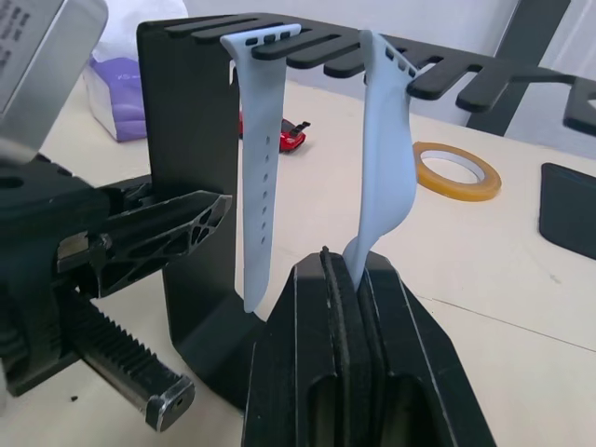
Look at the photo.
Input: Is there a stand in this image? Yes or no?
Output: yes
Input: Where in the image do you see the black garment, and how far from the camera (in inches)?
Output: I can't tell, because I don't see any black garment.
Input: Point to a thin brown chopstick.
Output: I can't answer that: there isn't a thin brown chopstick in the photo.
